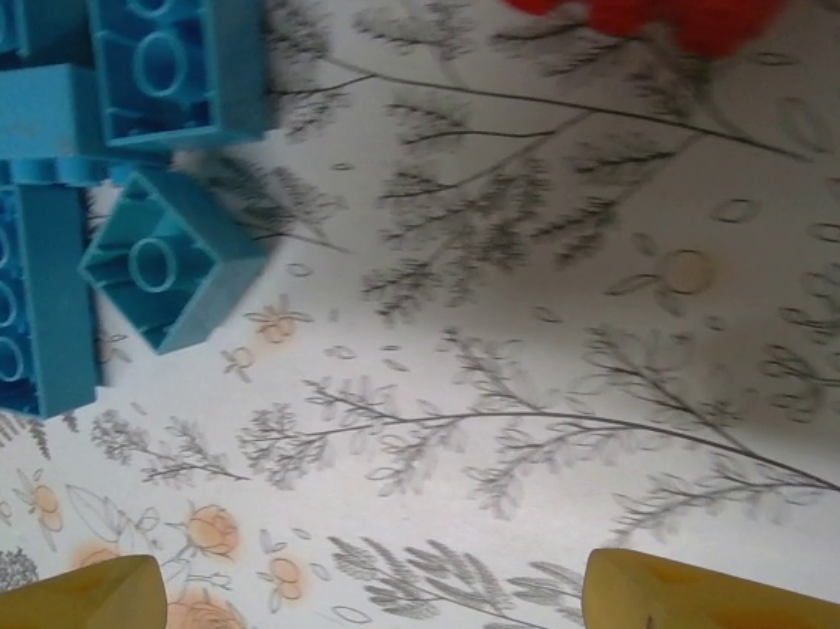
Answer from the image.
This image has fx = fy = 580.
Which direction, as seen by the camera, would carry the red lego at column 712, row 26 toward the blue brick at column 172, row 260 rather than away from it: left or right?
left

If this image were projected onto a thin translucent screen, which side of the red lego at column 712, row 26 would the blue brick at column 172, row 260 seem to be on, right or left, to someone standing behind the screen?
right

With scissors working down from the picture's top, which of the blue brick at column 172, row 260 or the red lego at column 712, row 26 do they reach first?
the red lego

